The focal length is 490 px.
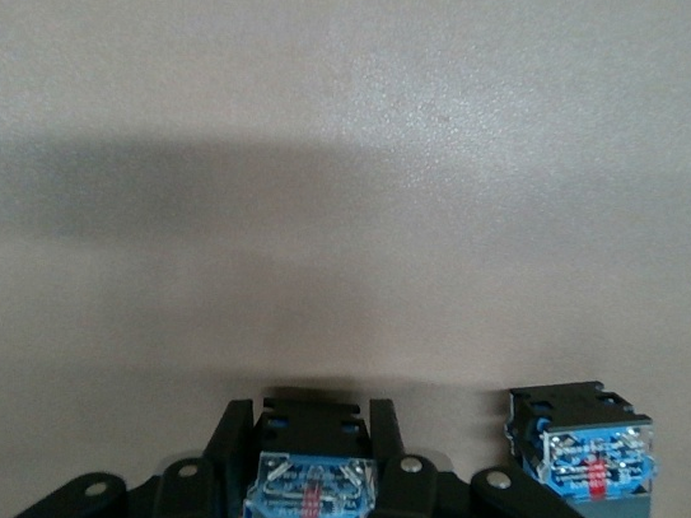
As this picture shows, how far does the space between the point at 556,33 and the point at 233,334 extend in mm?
135

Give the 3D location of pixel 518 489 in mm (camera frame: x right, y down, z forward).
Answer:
(37, 49, 106)

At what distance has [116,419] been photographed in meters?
0.165

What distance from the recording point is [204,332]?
15.9cm

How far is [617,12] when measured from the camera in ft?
0.466

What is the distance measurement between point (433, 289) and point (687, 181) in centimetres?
8.7

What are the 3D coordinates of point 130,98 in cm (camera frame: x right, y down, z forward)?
(-6.3, -4.7, 14.2)

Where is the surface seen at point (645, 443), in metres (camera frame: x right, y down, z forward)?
(0.088, 0.054, 0.145)

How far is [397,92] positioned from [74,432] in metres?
0.153

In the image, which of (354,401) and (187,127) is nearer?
(187,127)

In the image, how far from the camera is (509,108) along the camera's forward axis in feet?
0.483

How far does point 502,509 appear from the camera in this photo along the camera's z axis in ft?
0.328

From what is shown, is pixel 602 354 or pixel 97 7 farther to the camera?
pixel 602 354

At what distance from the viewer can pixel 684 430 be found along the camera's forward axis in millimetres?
175

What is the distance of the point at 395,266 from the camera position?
6.18 inches

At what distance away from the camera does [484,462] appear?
0.174m

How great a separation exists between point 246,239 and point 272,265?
0.011 meters

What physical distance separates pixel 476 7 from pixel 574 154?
0.176 ft

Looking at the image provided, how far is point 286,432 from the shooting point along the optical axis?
0.144 m
